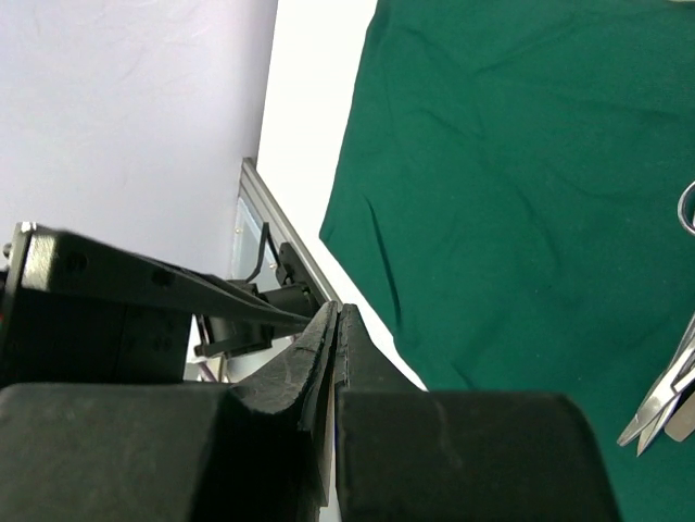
<question>how far away is point 220,56 from the camera in this shot
I need it in centimeters. Number only.</question>
<answer>58.9</answer>
<question>What is the distance between point 78,322 and point 220,56, measured point to point in centimeters? Number only.</question>
<answer>53.1</answer>
<question>Distance from camera to point 188,30: does it exceed 20 cm?</question>
<answer>yes</answer>
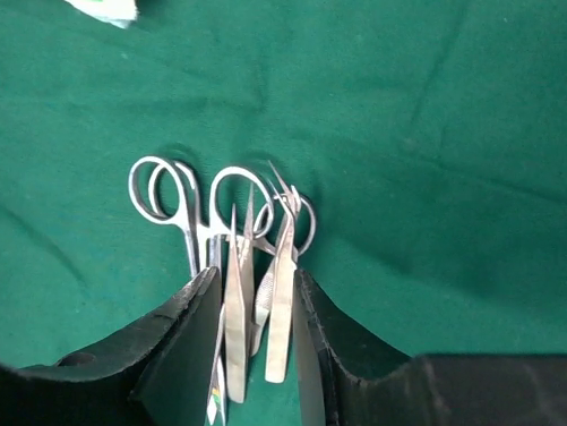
<question>how far away is point 386,31 from the camera in this shot
I need it in centimeters. Number only.</question>
<answer>14.1</answer>
<question>What is the distance between point 310,167 and point 386,31, measured point to point in centimeters? Number only.</question>
<answer>5.3</answer>
<question>Distance from camera to point 310,167: does it exceed 30 cm?</question>
<answer>no</answer>
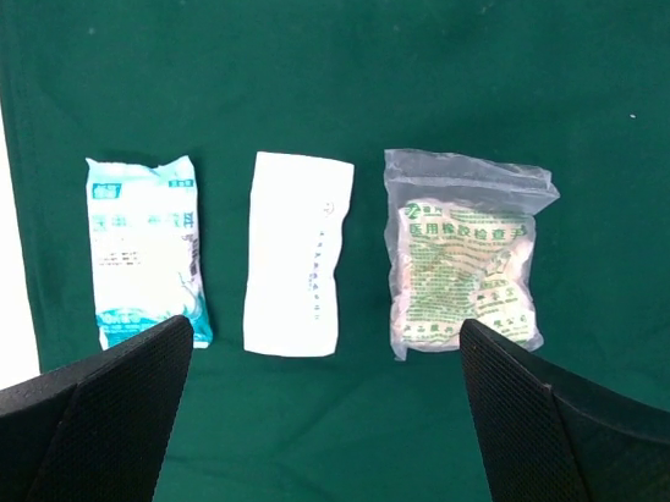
<question>how far away is point 105,343 from the camera in this shot
I need it in centimeters. Number only.</question>
<answer>26.5</answer>
<question>What is the distance between point 580,49 and point 334,483, measured point to point in centimeters? Number only.</question>
<answer>29.4</answer>
<question>Distance from camera to point 250,229: does it exceed 14 cm?</question>
<answer>yes</answer>
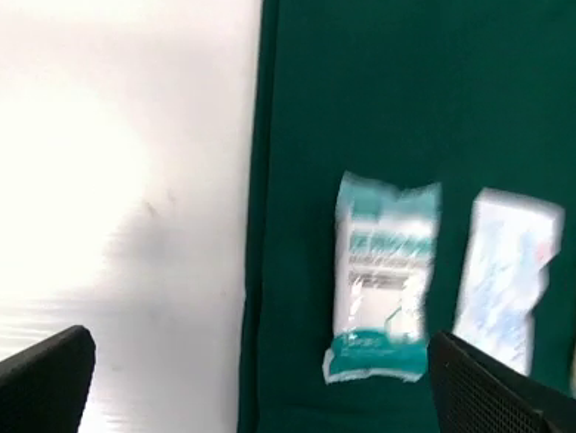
<question>how far away is point 429,225 from the camera in this shot
I need it in centimeters. Number only.</question>
<answer>30.4</answer>
<question>What is the distance between point 315,151 and point 414,127, measured point to point in centimeters? Number only.</question>
<answer>5.9</answer>
<question>Distance from camera to point 315,151: does it exceed 20 cm?</question>
<answer>yes</answer>
